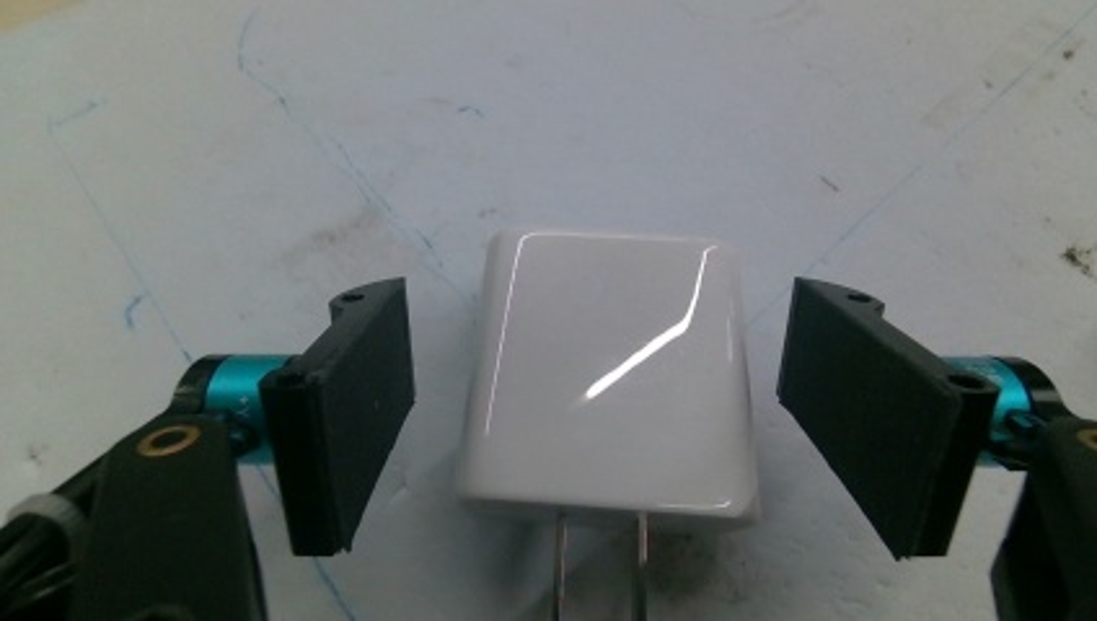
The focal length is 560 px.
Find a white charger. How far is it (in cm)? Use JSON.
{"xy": [611, 438], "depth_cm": 7.9}
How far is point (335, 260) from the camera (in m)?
0.129
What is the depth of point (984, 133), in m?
0.146
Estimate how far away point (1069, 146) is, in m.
0.144
